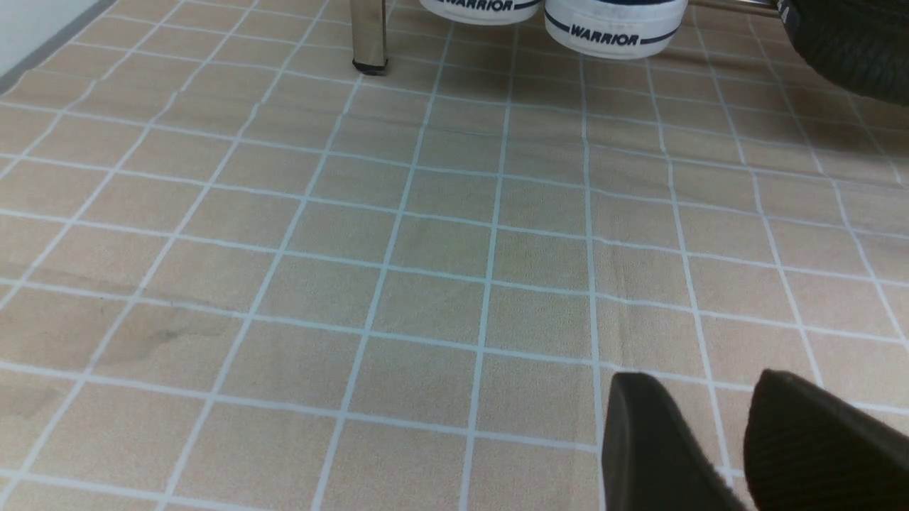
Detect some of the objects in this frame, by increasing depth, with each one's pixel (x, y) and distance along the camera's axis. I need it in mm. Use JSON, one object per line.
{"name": "white Warrior container", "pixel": [609, 29], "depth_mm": 287}
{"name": "black round object", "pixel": [861, 47], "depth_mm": 329}

